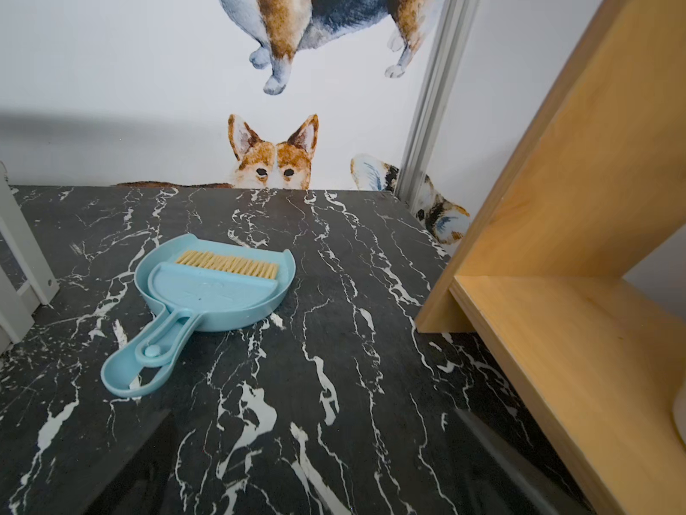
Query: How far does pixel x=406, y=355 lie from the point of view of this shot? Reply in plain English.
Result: Depth: 0.259 m.
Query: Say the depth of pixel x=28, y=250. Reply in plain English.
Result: Roughly 0.207 m.
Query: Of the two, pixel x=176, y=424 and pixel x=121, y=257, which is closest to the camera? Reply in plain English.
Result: Pixel x=176, y=424 sits closer.
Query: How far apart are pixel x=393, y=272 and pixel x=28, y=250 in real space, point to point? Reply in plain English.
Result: roughly 0.344 m
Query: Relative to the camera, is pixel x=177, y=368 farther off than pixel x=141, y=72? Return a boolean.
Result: False
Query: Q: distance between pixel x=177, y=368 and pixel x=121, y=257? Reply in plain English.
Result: Approximately 0.161 m.
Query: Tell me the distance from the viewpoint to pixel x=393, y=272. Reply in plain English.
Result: Maybe 0.349 m.
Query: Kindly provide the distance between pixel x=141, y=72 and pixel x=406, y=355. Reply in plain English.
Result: That's roughly 0.474 m.
